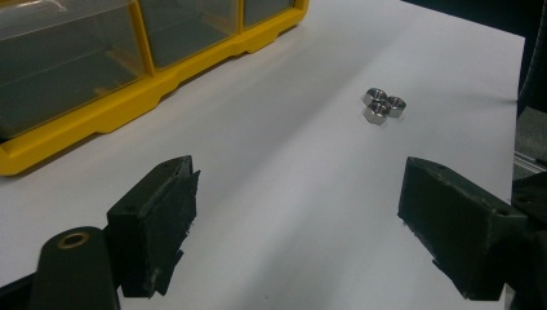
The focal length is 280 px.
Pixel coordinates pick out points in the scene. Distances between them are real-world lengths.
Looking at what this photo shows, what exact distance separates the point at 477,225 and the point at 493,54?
1.583 ft

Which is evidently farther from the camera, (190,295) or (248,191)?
(248,191)

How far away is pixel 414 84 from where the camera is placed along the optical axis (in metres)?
0.343

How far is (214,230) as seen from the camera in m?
0.194

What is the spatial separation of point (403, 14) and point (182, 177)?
54.2cm

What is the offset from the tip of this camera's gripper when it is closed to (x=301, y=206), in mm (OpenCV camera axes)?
(11, 31, 101)

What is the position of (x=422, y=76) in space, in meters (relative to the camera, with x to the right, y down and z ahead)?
(0.190, -0.100, 0.356)

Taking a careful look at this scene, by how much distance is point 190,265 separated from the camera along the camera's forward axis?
0.581 ft

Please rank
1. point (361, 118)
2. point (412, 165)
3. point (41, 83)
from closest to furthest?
point (412, 165) < point (41, 83) < point (361, 118)

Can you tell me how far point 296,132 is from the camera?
0.267 m

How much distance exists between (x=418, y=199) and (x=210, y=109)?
0.230 metres

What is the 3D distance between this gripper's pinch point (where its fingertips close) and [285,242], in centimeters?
9.6

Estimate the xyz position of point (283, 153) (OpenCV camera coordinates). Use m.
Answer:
(0.008, -0.002, 0.248)

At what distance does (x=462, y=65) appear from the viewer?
387 mm

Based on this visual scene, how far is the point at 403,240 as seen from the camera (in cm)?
20.2

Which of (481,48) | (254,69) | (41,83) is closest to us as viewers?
(41,83)

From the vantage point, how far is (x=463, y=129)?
0.294m

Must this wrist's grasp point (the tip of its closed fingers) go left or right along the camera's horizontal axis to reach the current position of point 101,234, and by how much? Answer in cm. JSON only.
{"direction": "left", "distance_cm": 4.7}

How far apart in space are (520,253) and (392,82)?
31.5cm

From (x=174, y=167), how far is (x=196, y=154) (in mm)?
162

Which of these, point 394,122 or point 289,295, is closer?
point 289,295

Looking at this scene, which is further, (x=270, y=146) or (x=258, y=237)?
(x=270, y=146)

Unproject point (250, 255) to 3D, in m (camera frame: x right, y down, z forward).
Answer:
(-0.015, 0.066, 0.185)

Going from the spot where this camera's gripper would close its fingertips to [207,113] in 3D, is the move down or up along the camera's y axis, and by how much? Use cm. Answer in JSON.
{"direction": "up", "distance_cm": 4.9}

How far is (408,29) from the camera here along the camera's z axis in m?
0.449

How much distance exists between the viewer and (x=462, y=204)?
0.223ft
